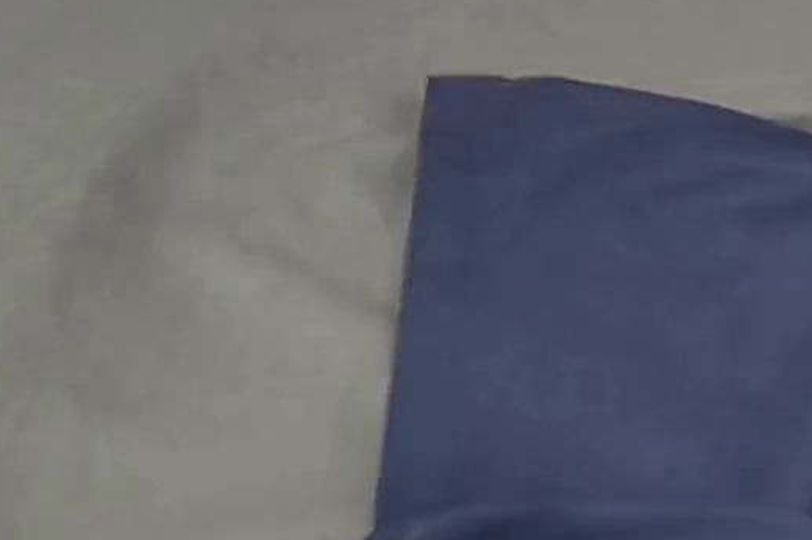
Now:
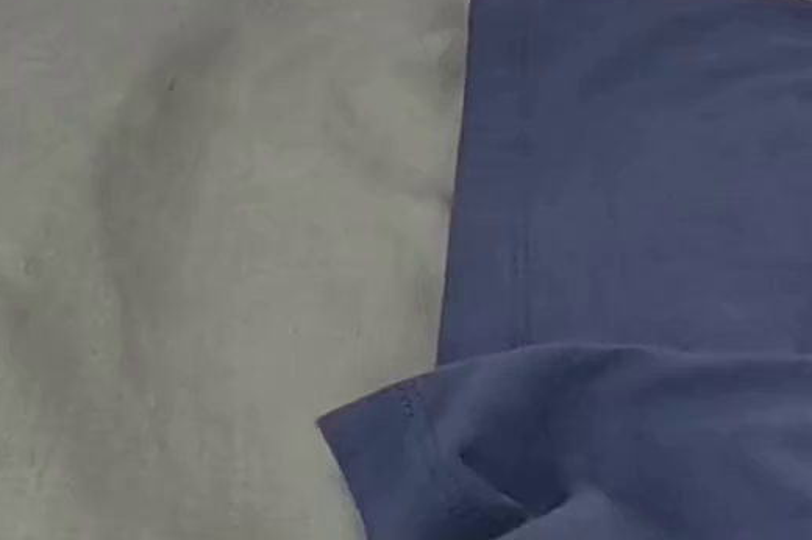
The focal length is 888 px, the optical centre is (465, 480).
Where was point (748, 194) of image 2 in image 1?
[677, 327]
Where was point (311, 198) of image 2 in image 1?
[260, 314]
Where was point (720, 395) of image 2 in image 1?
out of view
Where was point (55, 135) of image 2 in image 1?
[14, 220]
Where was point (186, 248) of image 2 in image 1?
[139, 360]
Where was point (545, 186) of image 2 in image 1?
[484, 314]
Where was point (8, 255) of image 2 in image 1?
out of view
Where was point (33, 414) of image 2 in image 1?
out of view
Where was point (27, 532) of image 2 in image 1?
out of view
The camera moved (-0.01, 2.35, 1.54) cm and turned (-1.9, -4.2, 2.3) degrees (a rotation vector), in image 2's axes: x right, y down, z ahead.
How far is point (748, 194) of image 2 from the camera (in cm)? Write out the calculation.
Same point in image 1: (677, 327)
Lens distortion: too large to triangulate
Depth by eye ~ 23.0 cm
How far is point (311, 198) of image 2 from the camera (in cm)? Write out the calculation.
Same point in image 1: (260, 314)
Lens distortion: too large to triangulate
Depth by eye ~ 23.2 cm
